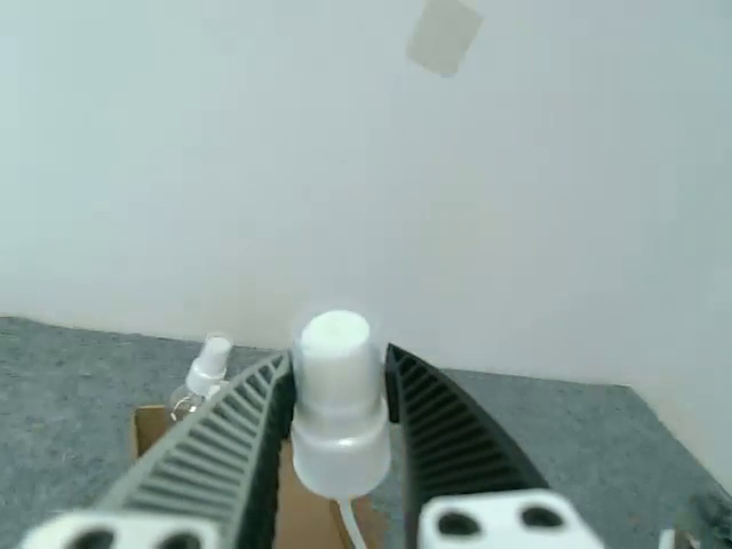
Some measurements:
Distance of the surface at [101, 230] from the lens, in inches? Depth: 22.9 inches.
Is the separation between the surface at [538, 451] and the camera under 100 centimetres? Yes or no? yes
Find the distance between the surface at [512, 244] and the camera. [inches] The depth is 28.0 inches.
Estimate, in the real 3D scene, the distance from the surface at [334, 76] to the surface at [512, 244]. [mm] Best guess: 331 millimetres.
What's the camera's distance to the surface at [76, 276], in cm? About 60.2 centimetres from the camera.
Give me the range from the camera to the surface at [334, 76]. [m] The surface at [334, 76] sits about 0.547 metres away.
